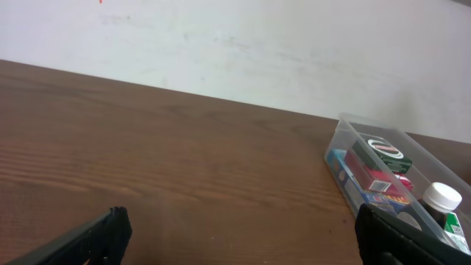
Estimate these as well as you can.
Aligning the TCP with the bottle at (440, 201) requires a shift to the right.
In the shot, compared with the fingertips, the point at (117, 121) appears higher.
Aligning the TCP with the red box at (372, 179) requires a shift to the right.
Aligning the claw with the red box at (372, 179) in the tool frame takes 20.9 centimeters right and 15.3 centimeters down.
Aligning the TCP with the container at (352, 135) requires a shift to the right.
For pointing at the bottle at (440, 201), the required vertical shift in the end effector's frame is down.
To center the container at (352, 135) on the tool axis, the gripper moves 19.8 centimeters right and 11.2 centimeters down.
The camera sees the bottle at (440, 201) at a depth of 26.7 centimeters.
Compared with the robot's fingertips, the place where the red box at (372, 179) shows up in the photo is higher.
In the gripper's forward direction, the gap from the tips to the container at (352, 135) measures 29.5 centimeters.
